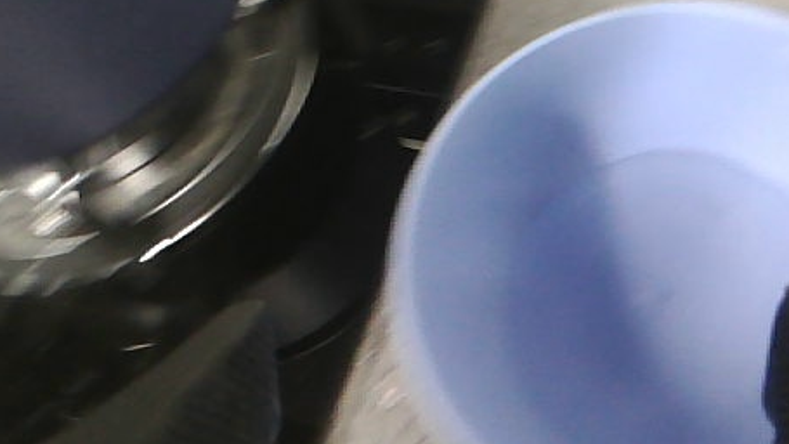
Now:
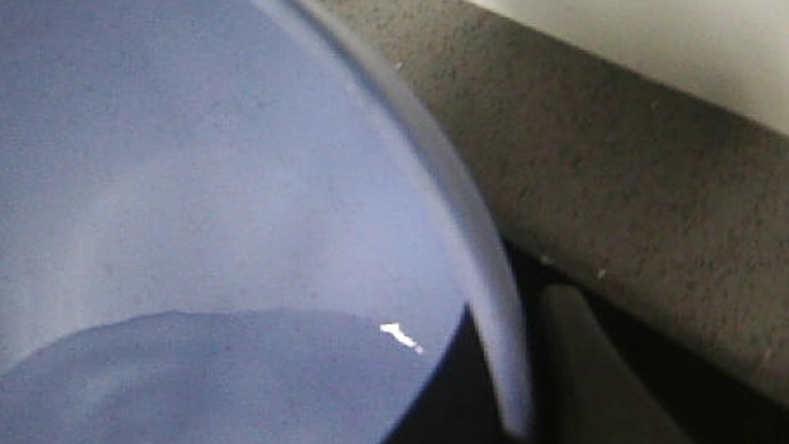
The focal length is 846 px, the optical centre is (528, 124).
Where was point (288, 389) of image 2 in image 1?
out of view
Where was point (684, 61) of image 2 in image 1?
out of view
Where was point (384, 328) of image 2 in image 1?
out of view
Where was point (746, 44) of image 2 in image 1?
out of view
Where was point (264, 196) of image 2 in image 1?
out of view
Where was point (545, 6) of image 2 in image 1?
out of view
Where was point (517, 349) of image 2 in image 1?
on the gripper
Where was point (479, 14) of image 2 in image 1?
out of view
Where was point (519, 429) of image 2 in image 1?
on the gripper
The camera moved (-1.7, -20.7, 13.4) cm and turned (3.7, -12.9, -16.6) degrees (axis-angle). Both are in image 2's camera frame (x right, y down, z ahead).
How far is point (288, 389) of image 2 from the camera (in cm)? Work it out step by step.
Same point in image 1: out of view, so can't triangulate
Estimated depth: about 14.8 cm
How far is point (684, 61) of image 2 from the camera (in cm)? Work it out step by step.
Same point in image 1: out of view, so can't triangulate
Estimated depth: about 39.1 cm
